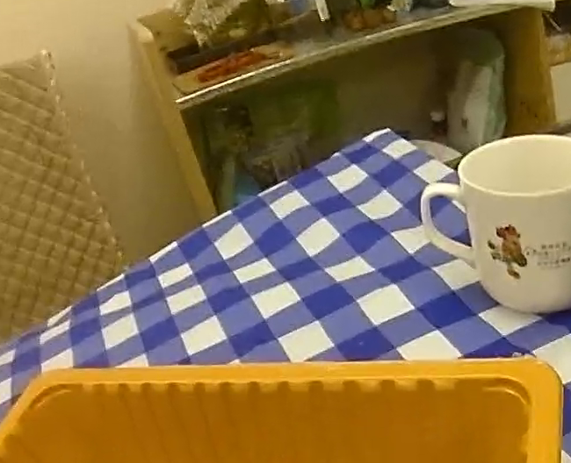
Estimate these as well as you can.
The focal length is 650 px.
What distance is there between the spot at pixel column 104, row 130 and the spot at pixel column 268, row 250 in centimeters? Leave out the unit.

86

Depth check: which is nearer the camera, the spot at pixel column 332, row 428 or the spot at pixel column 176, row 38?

spot at pixel column 332, row 428

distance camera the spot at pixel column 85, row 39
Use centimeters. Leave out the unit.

119

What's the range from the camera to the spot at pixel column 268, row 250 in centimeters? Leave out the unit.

51

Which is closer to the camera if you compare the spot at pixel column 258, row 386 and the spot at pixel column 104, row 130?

spot at pixel column 258, row 386

